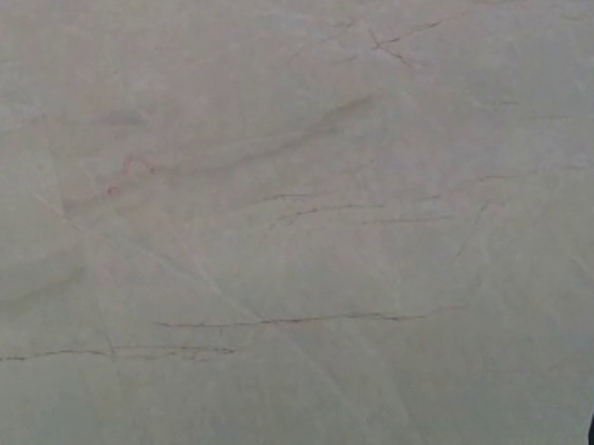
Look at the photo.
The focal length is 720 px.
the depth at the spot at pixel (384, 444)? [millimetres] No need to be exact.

160 mm or so.

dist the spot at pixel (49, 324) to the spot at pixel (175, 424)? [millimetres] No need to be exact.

My estimate is 42 mm.

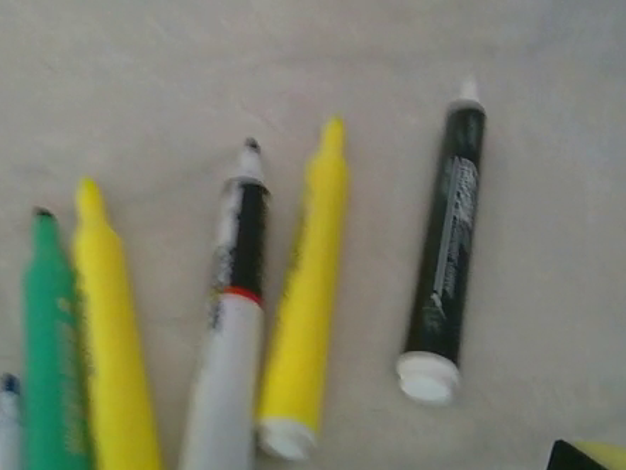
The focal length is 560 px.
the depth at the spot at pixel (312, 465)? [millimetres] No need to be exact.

138 mm or so.

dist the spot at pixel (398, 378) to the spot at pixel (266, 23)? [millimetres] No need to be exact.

My estimate is 177 mm.

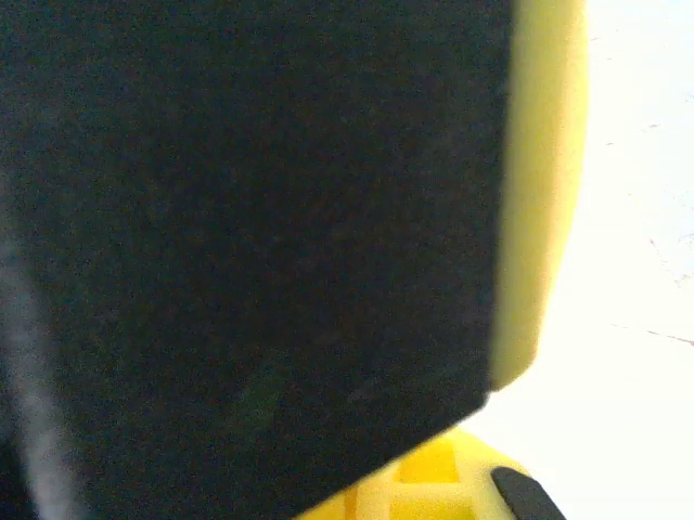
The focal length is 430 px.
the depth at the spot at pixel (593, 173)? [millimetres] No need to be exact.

124 mm or so.

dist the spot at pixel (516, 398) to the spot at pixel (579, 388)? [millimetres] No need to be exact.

My estimate is 23 mm.

